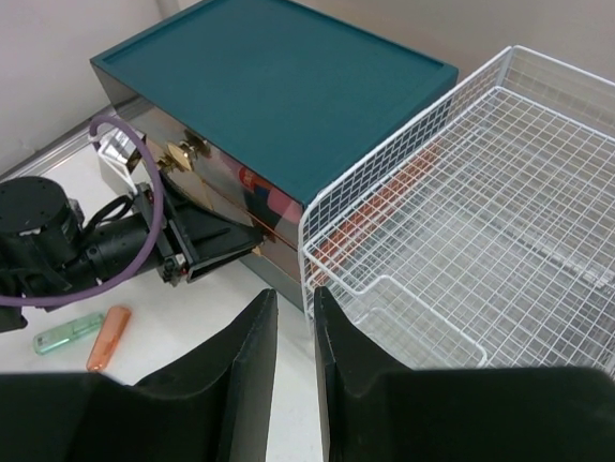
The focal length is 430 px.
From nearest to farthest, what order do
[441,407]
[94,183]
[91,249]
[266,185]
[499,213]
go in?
1. [441,407]
2. [91,249]
3. [266,185]
4. [499,213]
5. [94,183]

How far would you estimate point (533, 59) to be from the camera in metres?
0.419

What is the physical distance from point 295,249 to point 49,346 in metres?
0.340

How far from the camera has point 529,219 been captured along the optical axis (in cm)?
55.4

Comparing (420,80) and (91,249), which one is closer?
(91,249)

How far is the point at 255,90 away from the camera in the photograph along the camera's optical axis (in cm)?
42.2

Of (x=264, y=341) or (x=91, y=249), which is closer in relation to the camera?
(x=264, y=341)

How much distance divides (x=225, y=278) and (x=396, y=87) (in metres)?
0.319

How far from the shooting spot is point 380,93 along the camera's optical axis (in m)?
0.408

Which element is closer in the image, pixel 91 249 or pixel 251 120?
pixel 91 249

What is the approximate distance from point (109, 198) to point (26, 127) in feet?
0.884

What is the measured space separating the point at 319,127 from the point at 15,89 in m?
0.632

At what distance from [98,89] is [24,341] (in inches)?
20.65

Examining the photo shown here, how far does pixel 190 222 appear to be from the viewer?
404mm

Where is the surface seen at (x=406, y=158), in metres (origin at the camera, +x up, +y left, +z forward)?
(0.067, -0.091, 0.391)

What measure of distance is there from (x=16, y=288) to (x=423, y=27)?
1.652 ft

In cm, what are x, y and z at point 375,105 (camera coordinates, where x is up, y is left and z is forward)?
(11.7, -6.4, 39.8)

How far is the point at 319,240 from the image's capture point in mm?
352

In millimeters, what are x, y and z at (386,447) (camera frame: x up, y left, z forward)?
(-15, -6, 30)

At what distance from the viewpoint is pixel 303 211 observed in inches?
13.39

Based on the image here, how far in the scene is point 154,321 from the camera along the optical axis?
53.3cm

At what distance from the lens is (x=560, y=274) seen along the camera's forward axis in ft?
1.744

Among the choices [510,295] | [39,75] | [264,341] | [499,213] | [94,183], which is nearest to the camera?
[264,341]
